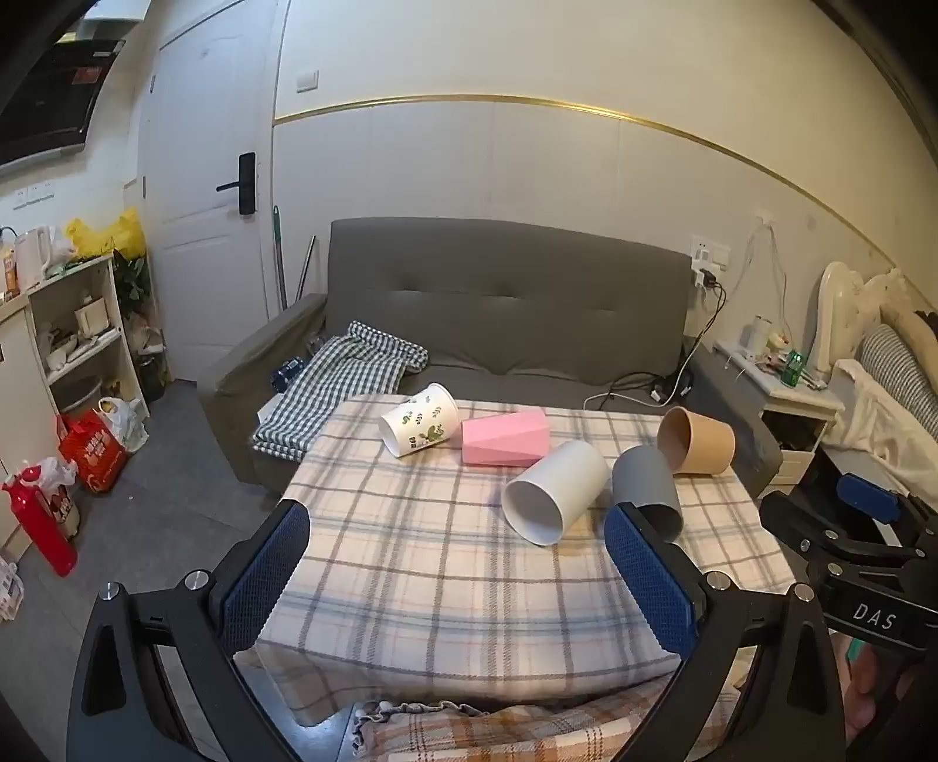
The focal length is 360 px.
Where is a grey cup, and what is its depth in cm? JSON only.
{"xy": [648, 484], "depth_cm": 30.4}
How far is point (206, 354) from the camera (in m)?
1.465
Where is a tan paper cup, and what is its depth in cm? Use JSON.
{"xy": [696, 440], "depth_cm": 36.7}
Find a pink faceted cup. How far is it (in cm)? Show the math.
Position in the image: (506, 437)
Opposite edges: (461, 448), (549, 435)
Size in the image = √((549 - 461)² + (448 - 435)²) = 89 px
Real size ≈ 9.9 cm
Distance from the camera = focal length · real size / size in the image = 360 · 9.9 / 89 = 40.0 cm
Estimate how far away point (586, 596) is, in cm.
27.0
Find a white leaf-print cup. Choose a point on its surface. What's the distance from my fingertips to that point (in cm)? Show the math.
Where the fingertips would meet: pixel (455, 495), depth ≈ 13.1 cm
White leaf-print cup: pixel (417, 419), depth ≈ 40.9 cm
Forward = object depth - fingertip depth = 40.9 - 13.1 = 27.8 cm
Right of the fingertips ≈ -4.4 cm
Down from the fingertips ≈ -1.4 cm
Distance = √(forward² + right² + down²) = √(27.8² + (-4.4)² + (-1.4)²) = 28.2 cm
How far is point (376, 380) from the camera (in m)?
0.901
